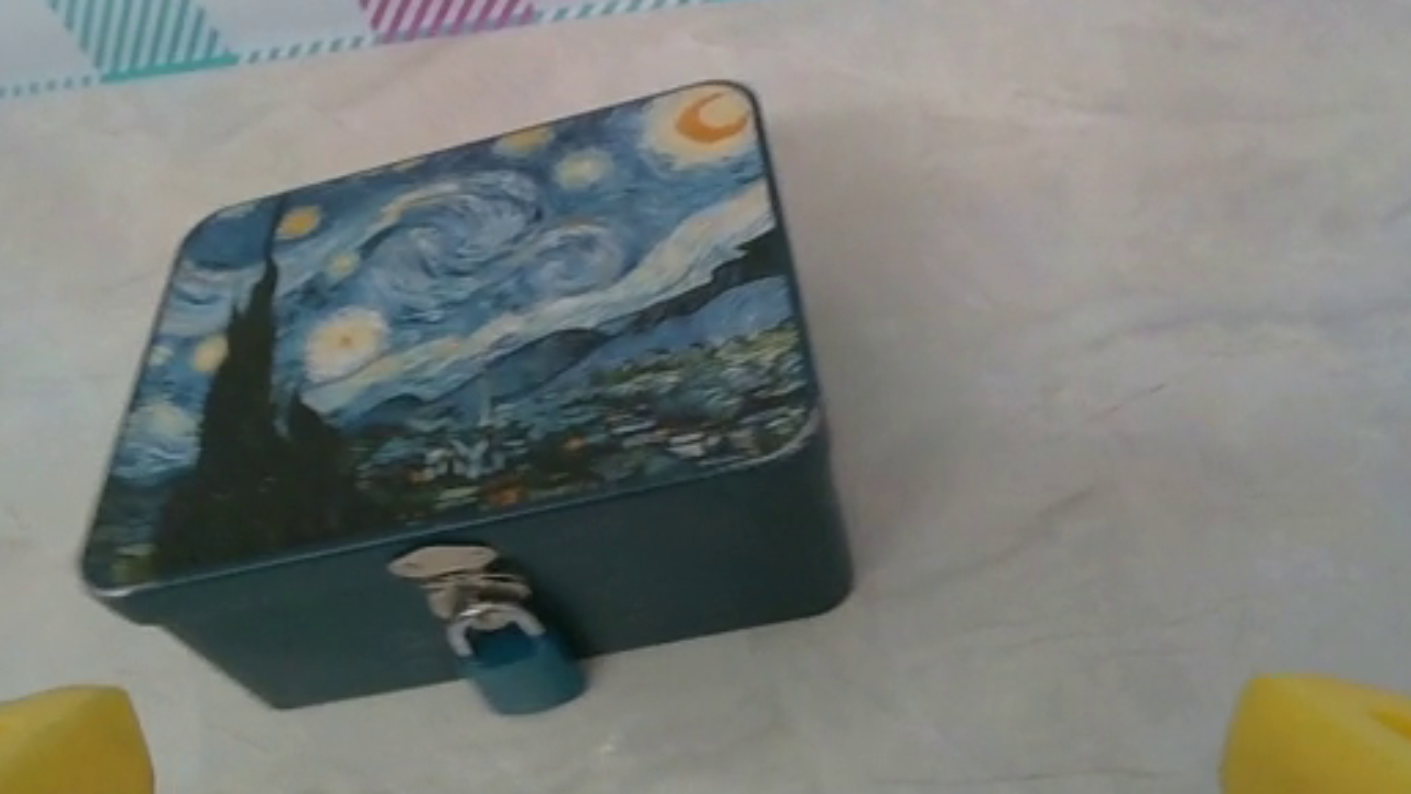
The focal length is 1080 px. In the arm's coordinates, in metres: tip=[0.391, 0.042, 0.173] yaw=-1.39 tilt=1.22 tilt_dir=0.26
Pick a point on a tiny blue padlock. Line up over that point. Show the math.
Tiny blue padlock: pixel (520, 660)
Going straight down, the gripper lands: below the picture
Error right in the picture ≈ -0.070 m
Error up in the picture ≈ 0.081 m
Picture right, in the arm's axes = (cos(yaw), sin(yaw)) = (cos(-1.39), sin(-1.39)) = (0.180, -0.984)
Picture up, in the arm's axes = (-sin(yaw), cos(yaw)) = (0.984, 0.180)
Move = error right × picture right + error up × picture up = -0.070 × (0.180, -0.984) + 0.081 × (0.984, 0.180) = (0.067, 0.083) m
Target = tip + move = (0.391, 0.042) + (0.067, 0.083) = (0.458, 0.125) m
Length of the move = √(0.067² + 0.083²) = 0.107 m
Lined up to begin with (within 0.02 m)? 0.107 ≥ 0.02, so no
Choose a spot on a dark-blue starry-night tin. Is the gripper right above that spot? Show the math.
Dark-blue starry-night tin: pixel (490, 358)
Going straight down, the gripper lands: below the picture
Error right in the picture ≈ -0.063 m
Error up in the picture ≈ 0.132 m
Picture right, in the arm's axes = (cos(yaw), sin(yaw)) = (cos(-1.39), sin(-1.39)) = (0.180, -0.984)
Picture up, in the arm's axes = (-sin(yaw), cos(yaw)) = (0.984, 0.180)
Move = error right × picture right + error up × picture up = -0.063 × (0.180, -0.984) + 0.132 × (0.984, 0.180) = (0.119, 0.086) m
Target = tip + move = (0.391, 0.042) + (0.119, 0.086) = (0.510, 0.128) m
Length of the move = √(0.119² + 0.086²) = 0.147 m
Lined up (within 0.02 m)? 0.147 ≥ 0.02, so no
